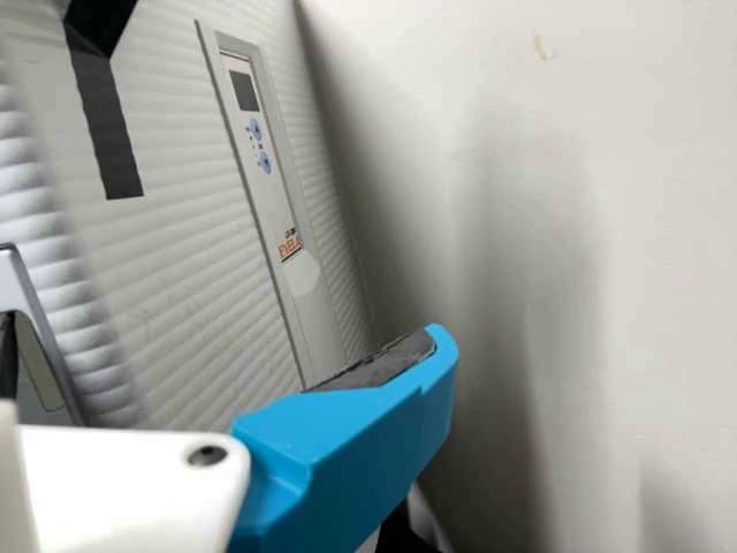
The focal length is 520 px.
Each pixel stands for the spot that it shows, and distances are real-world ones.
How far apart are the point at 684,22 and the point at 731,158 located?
3.01 inches

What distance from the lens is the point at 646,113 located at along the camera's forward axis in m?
0.295

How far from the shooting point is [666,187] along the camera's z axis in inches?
11.95

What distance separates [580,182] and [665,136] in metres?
0.052

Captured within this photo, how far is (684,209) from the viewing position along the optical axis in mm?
303

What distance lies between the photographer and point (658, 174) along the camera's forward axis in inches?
11.96

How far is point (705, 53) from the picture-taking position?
10.64 inches

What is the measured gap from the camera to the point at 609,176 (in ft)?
1.046

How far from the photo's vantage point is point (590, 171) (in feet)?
1.063

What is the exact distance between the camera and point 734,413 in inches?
13.05

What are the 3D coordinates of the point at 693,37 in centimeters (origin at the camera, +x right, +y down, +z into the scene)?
(17.0, -12.4, 27.0)

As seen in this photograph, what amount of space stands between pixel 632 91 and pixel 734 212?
0.088 m

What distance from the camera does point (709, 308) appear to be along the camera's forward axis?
12.42 inches

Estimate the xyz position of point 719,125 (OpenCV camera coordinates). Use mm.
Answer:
(188, -81, 279)

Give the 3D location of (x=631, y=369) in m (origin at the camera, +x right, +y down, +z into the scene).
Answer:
(0.180, 0.064, 0.357)
